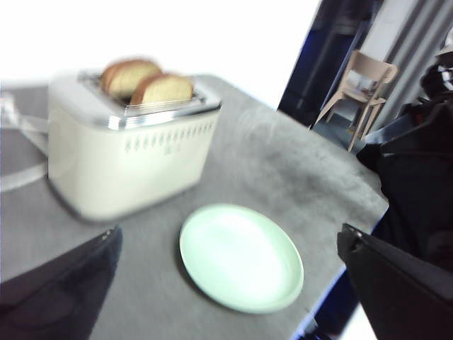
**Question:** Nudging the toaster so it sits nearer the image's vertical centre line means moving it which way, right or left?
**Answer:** right

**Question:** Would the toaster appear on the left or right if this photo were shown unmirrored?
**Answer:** left

